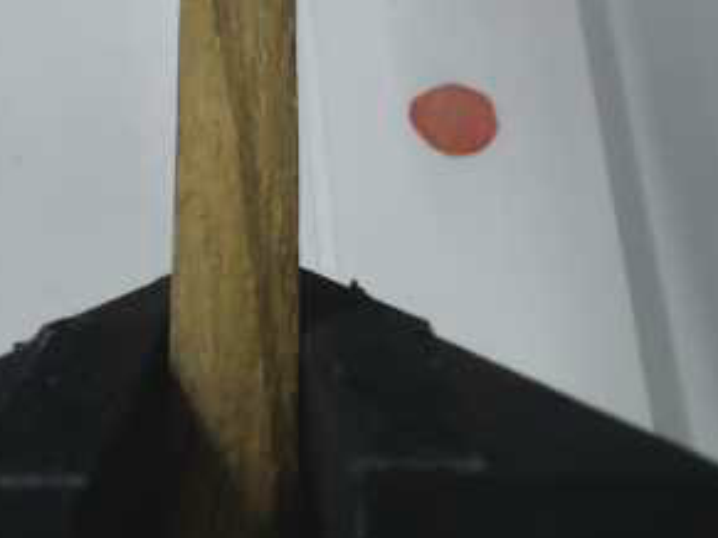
In camera coordinates, the spot at pixel [275, 455] has a depth of 120 mm.
The z-distance from the camera to the spot at pixel [509, 484] is 85 mm.
The Euclidean distance from the spot at pixel [618, 124] to the spot at pixel [706, 275] measures 35 mm.
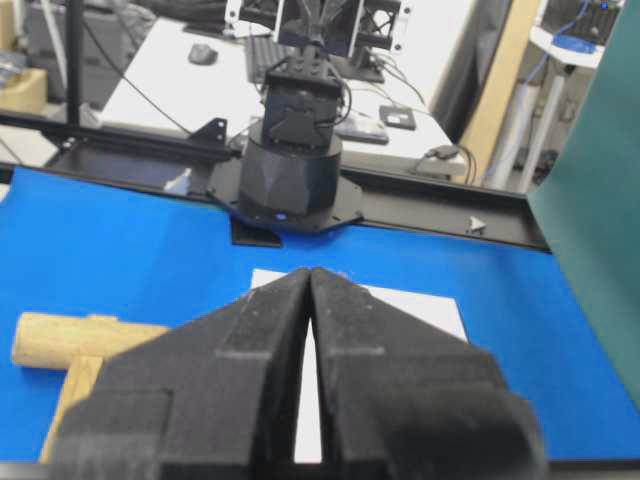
In camera coordinates, the spot at pixel [201, 64] has a depth of 1268 mm.
The z-distance from the camera to the spot at pixel [44, 148] is 890 mm.
The Euclidean distance from the spot at pixel [201, 64] to the spot at pixel [44, 148] measures 463 mm.
